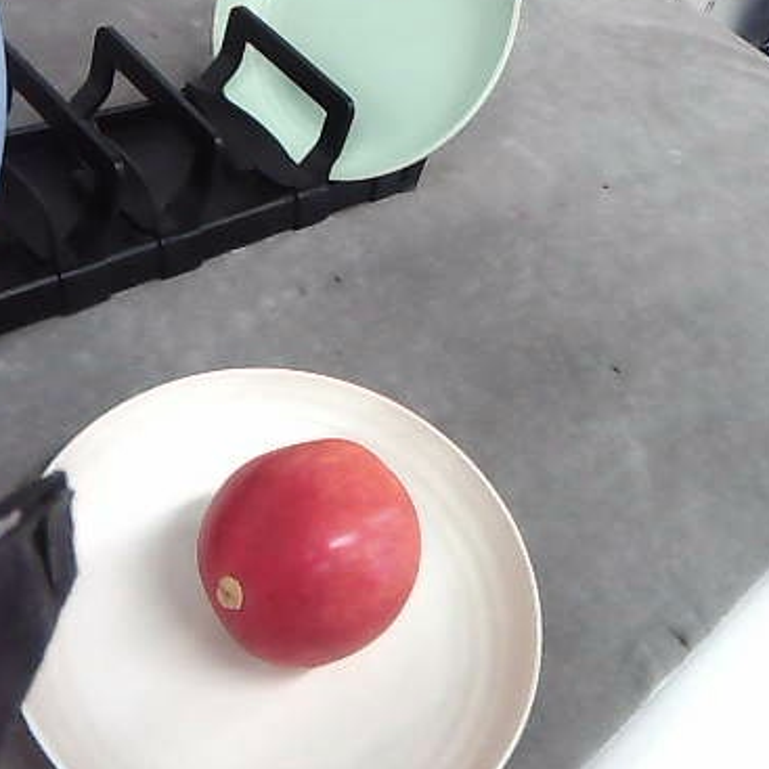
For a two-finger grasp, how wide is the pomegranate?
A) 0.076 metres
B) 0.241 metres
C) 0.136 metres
A
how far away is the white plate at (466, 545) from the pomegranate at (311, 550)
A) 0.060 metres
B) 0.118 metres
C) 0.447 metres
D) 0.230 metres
B
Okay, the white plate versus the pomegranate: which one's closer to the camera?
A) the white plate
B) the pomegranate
B
